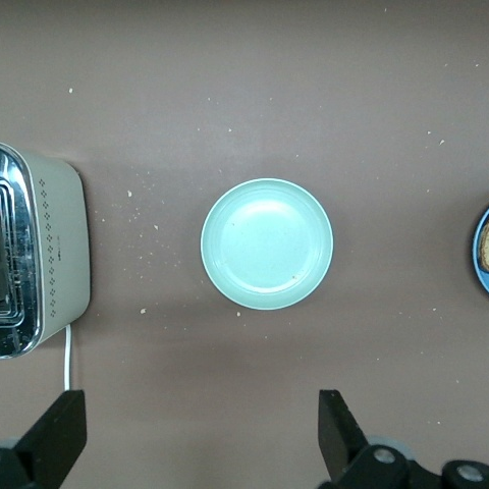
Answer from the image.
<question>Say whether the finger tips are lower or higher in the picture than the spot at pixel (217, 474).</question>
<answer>Higher.</answer>
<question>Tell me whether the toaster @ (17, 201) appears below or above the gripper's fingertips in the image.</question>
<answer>Above.</answer>
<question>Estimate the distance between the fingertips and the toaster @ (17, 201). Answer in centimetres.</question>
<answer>About 36.5 centimetres.</answer>
